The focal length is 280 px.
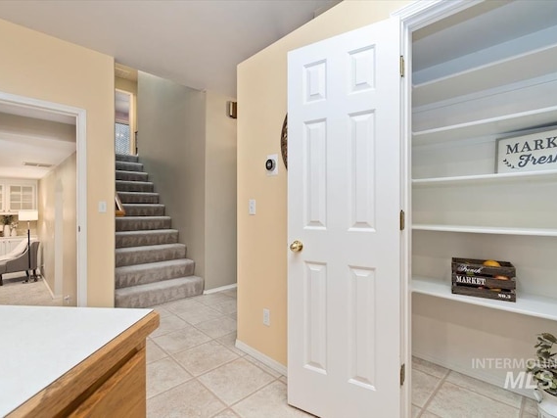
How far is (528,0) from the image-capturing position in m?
1.48

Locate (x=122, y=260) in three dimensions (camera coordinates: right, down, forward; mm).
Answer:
(-2040, 681, 3666)

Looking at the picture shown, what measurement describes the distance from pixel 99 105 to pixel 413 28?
2.86m

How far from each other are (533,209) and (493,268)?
17.8 inches

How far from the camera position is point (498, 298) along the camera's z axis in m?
1.65

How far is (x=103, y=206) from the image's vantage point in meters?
2.89

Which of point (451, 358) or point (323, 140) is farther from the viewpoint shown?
point (451, 358)

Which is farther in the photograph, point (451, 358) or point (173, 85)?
point (173, 85)

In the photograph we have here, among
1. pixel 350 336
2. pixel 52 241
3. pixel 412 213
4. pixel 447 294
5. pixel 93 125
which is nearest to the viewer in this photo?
pixel 350 336

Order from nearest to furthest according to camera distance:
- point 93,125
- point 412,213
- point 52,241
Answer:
point 412,213 < point 93,125 < point 52,241

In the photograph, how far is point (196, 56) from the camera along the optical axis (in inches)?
116

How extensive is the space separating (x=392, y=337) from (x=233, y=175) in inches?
126

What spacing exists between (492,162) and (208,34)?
2540mm

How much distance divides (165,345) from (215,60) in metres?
2.87

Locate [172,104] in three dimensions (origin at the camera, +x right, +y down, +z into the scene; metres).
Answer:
(-1.69, -1.67, 4.47)

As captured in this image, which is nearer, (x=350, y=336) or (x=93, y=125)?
(x=350, y=336)

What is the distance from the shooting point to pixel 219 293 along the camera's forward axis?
151 inches

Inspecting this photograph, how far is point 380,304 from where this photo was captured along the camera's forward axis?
1394mm

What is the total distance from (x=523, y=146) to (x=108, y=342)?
2.33 m

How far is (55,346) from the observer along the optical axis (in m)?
0.57

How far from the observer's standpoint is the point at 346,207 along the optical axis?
1499mm

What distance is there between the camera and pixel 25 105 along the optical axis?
2.42 m

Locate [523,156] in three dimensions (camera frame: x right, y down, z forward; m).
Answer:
(1.54, -0.33, 1.75)
